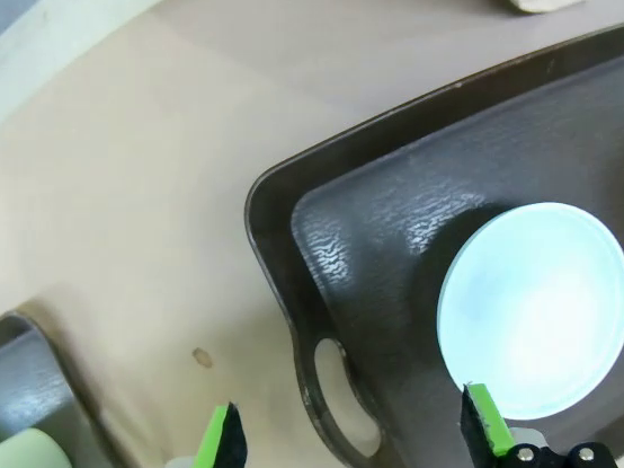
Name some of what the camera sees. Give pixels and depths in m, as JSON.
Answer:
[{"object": "light blue bowl", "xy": [536, 310], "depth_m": 0.179}]

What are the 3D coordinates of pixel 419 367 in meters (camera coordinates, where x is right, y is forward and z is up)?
(0.067, 0.240, -0.083)

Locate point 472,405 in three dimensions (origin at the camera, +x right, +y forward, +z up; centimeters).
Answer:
(4.9, 11.1, -5.2)

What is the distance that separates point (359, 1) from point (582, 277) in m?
0.209

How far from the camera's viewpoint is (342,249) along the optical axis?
0.241 meters

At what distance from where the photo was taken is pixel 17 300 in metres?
0.272

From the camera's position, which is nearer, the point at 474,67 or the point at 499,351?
the point at 499,351

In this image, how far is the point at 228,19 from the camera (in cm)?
24.2

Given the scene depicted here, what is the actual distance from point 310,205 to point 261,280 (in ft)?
0.180

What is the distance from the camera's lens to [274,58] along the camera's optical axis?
240 millimetres

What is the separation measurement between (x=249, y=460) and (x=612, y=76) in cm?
37.5

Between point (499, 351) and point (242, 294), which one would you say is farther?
point (242, 294)

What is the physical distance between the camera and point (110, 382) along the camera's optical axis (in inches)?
10.50

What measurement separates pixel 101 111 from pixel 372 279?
0.711 ft

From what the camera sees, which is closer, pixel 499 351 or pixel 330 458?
pixel 499 351

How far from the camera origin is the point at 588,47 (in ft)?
0.656

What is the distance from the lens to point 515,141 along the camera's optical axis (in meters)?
0.225

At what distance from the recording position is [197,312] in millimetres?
255
